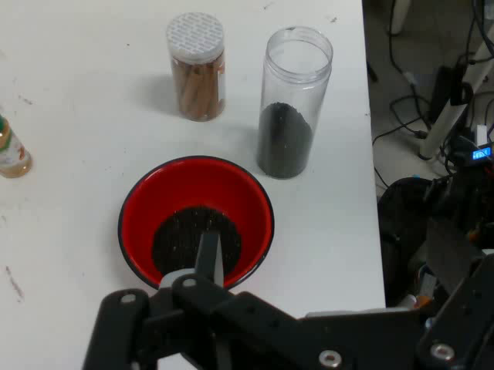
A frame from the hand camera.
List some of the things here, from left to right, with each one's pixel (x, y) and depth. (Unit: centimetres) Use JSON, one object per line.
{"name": "small spice bottle", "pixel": [15, 161], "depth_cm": 53.5}
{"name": "small spice bottle", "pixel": [195, 43], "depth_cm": 50.3}
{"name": "red bowl", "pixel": [221, 185], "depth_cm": 51.5}
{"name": "clear plastic jar", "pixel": [298, 62], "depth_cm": 42.6}

